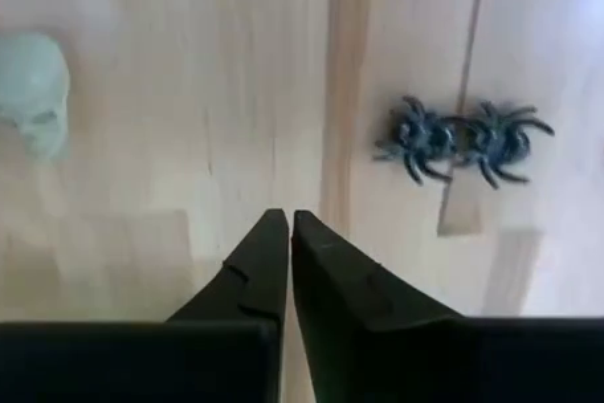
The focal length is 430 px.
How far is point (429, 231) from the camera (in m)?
0.15
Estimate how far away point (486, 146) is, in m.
0.14
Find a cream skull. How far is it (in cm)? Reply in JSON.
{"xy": [21, 70], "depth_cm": 10.1}
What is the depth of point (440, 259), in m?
0.16
